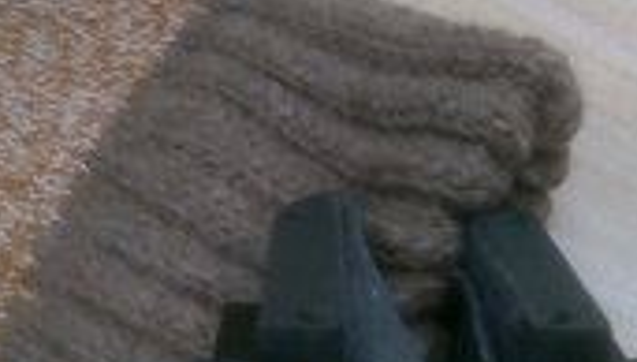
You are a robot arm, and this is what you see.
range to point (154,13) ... 15.3 cm
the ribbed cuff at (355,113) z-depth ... 10.7 cm
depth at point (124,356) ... 10.3 cm
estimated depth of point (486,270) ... 8.7 cm
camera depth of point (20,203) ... 13.4 cm
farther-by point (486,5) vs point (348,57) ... 4.3 cm
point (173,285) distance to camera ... 10.7 cm
